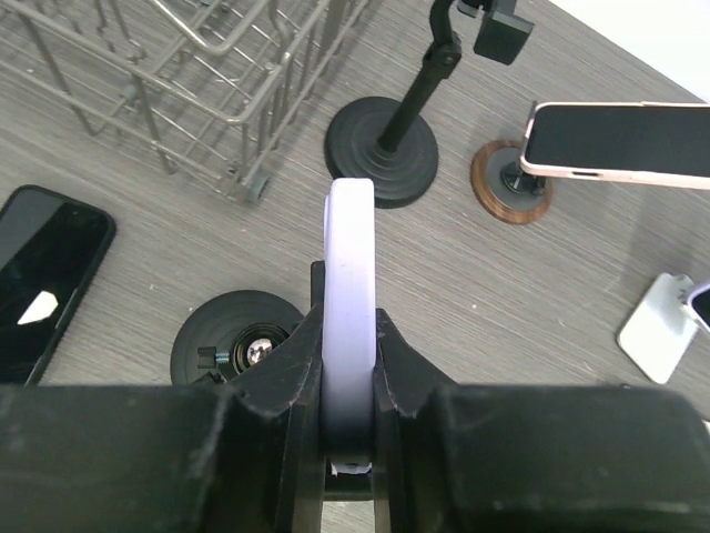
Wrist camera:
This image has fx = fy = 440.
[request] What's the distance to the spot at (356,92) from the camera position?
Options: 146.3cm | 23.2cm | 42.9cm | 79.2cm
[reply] 42.9cm
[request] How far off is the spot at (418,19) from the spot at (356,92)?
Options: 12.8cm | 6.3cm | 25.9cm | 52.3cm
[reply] 12.8cm
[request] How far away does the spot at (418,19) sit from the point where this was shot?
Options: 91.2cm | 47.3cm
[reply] 47.3cm
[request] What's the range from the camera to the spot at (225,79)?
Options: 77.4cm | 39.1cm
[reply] 39.1cm
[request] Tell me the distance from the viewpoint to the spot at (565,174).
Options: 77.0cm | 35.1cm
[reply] 35.1cm
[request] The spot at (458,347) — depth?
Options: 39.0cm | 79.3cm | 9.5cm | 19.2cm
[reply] 39.0cm
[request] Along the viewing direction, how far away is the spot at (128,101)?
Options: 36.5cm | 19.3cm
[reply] 36.5cm
